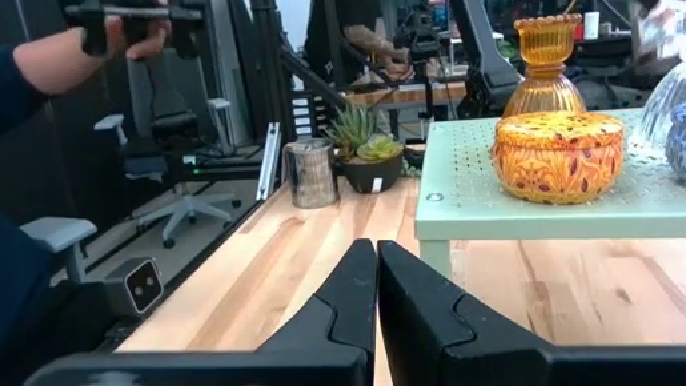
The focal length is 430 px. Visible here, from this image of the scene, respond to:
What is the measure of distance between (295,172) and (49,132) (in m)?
2.12

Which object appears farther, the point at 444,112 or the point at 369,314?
the point at 444,112

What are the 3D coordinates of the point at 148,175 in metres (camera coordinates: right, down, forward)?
(-1.171, -0.108, 2.597)

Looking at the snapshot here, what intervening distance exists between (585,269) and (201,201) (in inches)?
101.60

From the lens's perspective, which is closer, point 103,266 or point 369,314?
point 369,314

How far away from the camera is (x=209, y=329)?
1.321ft

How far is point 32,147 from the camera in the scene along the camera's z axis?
6.881 feet

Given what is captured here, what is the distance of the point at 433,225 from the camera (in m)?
0.22

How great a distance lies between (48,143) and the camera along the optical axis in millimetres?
2186

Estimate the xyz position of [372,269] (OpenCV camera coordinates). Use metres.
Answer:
(0.006, 0.016, 0.087)

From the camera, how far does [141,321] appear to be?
0.42 metres

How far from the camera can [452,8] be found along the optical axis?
729 mm

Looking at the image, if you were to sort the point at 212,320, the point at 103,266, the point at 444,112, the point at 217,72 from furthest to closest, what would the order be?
the point at 217,72
the point at 103,266
the point at 444,112
the point at 212,320

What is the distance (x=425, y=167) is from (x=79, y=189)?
2558 mm

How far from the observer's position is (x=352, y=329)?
6.3 cm

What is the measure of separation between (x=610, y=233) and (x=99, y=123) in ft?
9.20

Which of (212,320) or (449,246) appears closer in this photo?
(449,246)

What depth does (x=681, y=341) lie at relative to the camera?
1.024 feet

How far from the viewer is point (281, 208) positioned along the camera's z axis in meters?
0.67

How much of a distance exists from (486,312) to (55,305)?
506mm

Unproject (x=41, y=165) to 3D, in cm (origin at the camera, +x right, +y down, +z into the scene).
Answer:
(-150.1, -13.6, 214.5)

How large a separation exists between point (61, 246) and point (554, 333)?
0.51 metres

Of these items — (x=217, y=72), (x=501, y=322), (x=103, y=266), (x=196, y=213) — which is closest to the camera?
(x=501, y=322)
